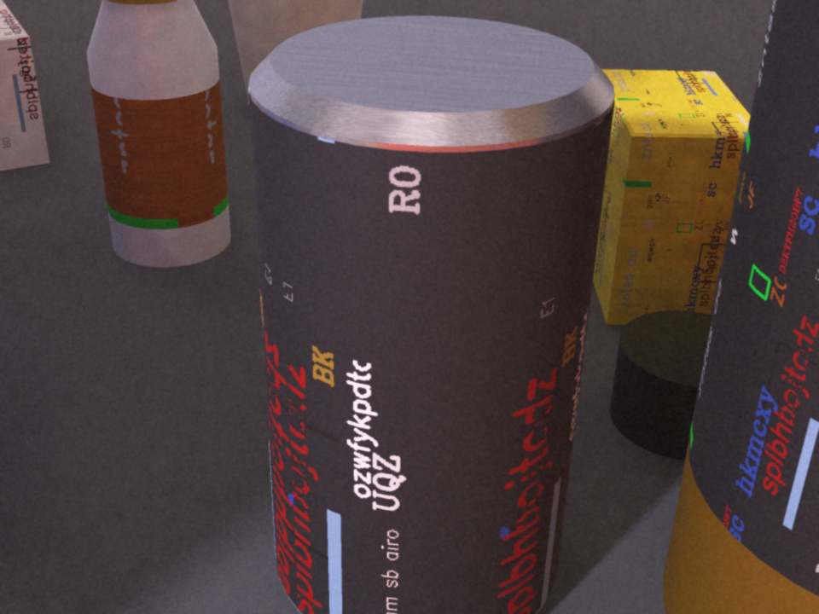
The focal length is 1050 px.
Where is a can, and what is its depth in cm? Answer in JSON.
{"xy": [424, 306], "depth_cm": 17.7}
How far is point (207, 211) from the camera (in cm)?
37.4
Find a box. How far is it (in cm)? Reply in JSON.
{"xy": [667, 192], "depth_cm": 32.3}
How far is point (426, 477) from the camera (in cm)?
19.6
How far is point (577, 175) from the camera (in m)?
0.18
